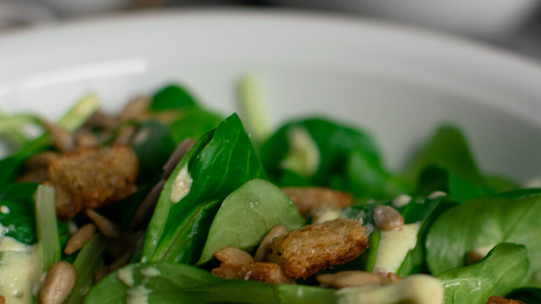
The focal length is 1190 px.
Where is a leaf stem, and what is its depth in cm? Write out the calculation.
Pixel: (46, 225)
Endpoints: (42, 185), (47, 270)
Size in pixels = sqrt((47 - 42)^2 + (270 - 185)^2) = 85 px
True size: about 1.6 cm
Distance = focal length * true size / size in pixels = 1190 * 1.6 / 85 = 22.4 cm
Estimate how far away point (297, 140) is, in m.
0.267
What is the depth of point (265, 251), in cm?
21.7
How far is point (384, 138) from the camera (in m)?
0.280
